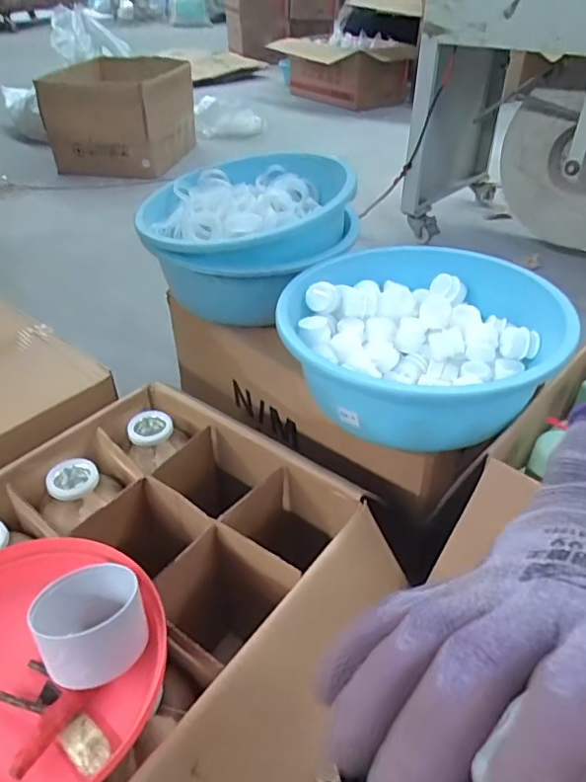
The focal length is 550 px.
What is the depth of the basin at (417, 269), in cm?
72.9
